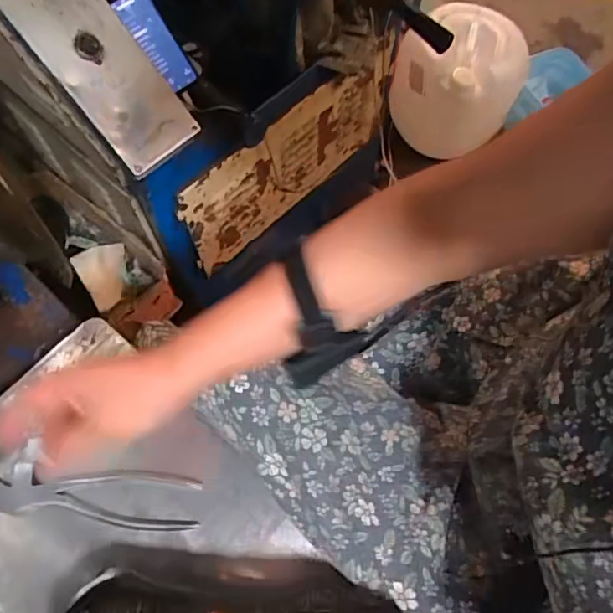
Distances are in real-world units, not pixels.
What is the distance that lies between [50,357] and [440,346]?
1.281 feet

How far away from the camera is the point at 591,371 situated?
0.263 m

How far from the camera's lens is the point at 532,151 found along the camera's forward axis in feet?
0.993

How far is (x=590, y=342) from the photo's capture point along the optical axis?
0.882 feet

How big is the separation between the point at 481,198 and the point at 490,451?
0.679ft

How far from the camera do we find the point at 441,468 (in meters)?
0.448

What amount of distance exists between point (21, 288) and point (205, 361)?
1.243ft

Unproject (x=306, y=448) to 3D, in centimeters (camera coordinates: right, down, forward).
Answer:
(0.1, 11.6, 45.1)

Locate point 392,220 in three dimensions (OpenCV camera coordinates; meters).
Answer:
(0.062, -0.062, 0.385)

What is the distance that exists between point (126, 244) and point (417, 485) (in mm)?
842

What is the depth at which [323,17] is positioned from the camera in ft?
2.863

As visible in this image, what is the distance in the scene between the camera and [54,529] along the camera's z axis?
49.1 centimetres

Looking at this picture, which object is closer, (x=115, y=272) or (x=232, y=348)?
(x=232, y=348)

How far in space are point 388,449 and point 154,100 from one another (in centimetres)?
61.2

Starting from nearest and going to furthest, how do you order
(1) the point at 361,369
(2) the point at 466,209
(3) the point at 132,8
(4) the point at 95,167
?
1. (2) the point at 466,209
2. (1) the point at 361,369
3. (3) the point at 132,8
4. (4) the point at 95,167

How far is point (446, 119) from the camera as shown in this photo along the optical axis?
1.476 metres

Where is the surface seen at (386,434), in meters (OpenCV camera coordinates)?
(0.070, 0.110, 0.473)

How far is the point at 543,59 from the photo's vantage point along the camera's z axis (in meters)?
1.556

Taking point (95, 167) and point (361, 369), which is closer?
point (361, 369)

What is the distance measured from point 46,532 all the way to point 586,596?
0.433m

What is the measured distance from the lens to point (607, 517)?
245 mm

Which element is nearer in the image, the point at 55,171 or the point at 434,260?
the point at 434,260

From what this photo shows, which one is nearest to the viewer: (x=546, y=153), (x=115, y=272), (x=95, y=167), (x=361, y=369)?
(x=546, y=153)
